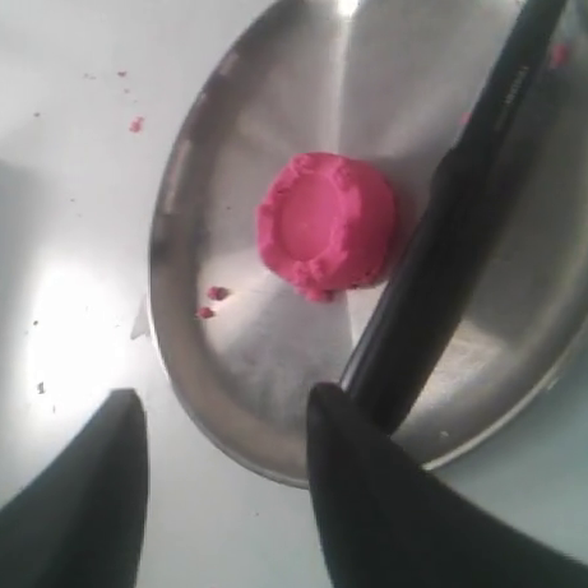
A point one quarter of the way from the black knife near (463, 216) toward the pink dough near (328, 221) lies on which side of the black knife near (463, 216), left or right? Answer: Left
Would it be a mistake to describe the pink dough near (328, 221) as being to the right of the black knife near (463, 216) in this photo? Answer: Yes
